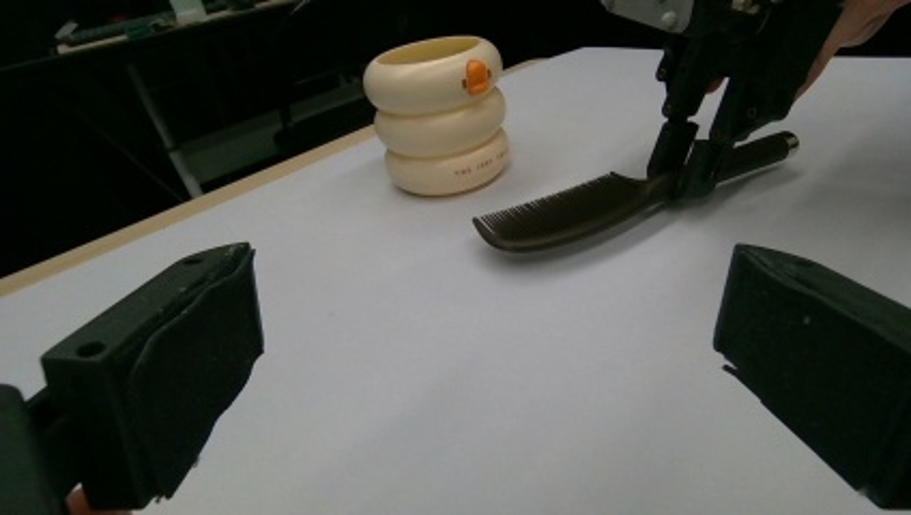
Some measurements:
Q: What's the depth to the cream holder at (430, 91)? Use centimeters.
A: 31.2 centimeters
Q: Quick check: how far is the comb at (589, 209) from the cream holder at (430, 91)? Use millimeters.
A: 131 millimeters
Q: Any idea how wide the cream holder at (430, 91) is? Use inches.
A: 3.8 inches
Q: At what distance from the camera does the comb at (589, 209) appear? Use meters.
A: 0.284 meters
